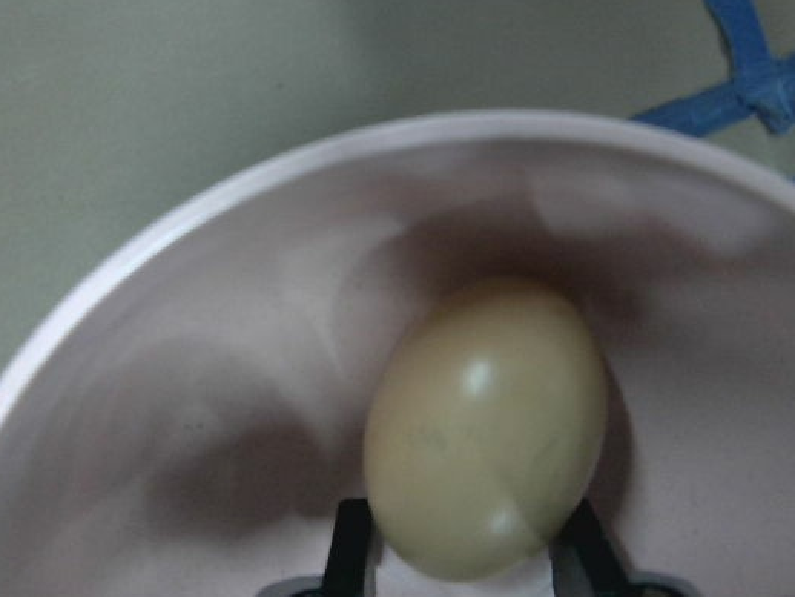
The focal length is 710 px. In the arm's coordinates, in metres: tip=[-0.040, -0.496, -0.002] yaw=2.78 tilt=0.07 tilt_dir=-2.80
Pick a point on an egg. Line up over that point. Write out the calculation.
Egg: at (485, 425)
Spot straight below the gripper: (461, 544)
Error right in the image ≈ 0.002 m
Error up in the image ≈ 0.033 m
Image right, in the arm's axes = (cos(yaw), sin(yaw)) = (cos(2.78), sin(2.78)) = (-0.935, 0.354)
Image up, in the arm's axes = (-sin(yaw), cos(yaw)) = (-0.354, -0.935)
Move = error right * image right + error up * image up = 0.002 * (-0.935, 0.354) + 0.033 * (-0.354, -0.935) = (-0.014, -0.030) m
New position = tip + move = (-0.040, -0.496) + (-0.014, -0.030) = (-0.054, -0.526) m
Distance to move = sqrt((-0.014)^2 + (-0.030)^2) = 0.033 m
Lined up before moving (within 0.02 m)? 0.033 >= 0.02, so no
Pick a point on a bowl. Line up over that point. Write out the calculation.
Bowl: at (171, 362)
Spot straight below the gripper: (461, 544)
Error right in the image ≈ -0.056 m
Error up in the image ≈ 0.047 m
Image right, in the arm's axes = (cos(yaw), sin(yaw)) = (cos(2.78), sin(2.78)) = (-0.935, 0.354)
Image up, in the arm's axes = (-sin(yaw), cos(yaw)) = (-0.354, -0.935)
Move = error right * image right + error up * image up = -0.056 * (-0.935, 0.354) + 0.047 * (-0.354, -0.935) = (0.036, -0.064) m
New position = tip + move = (-0.040, -0.496) + (0.036, -0.064) = (-0.004, -0.560) m
Distance to move = sqrt(0.036^2 + (-0.064)^2) = 0.073 m
Lined up before moving (within 0.02 m)? 0.073 >= 0.02, so no
